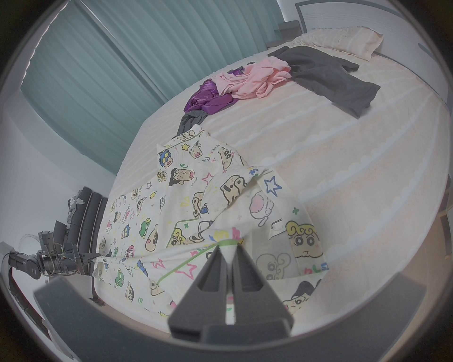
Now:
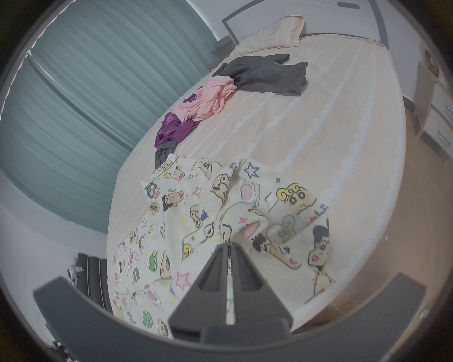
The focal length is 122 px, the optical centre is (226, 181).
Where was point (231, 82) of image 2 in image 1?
[287, 69]
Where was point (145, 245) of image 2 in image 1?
[142, 208]
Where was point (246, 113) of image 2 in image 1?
[292, 111]
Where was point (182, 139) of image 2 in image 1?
[214, 113]
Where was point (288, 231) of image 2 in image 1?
[278, 269]
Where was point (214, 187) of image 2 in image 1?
[225, 187]
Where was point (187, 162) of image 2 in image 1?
[209, 142]
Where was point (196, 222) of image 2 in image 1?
[195, 211]
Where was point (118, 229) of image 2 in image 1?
[126, 179]
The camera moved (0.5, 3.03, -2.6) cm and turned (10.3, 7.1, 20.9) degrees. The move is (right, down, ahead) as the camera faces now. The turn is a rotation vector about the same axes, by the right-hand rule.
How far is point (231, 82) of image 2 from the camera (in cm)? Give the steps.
Same point in image 1: (287, 69)
Lens distortion: too large to triangulate
Estimated depth ≈ 35.9 cm
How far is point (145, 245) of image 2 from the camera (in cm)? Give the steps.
Same point in image 1: (142, 208)
Lens distortion: too large to triangulate
Estimated depth ≈ 24.9 cm
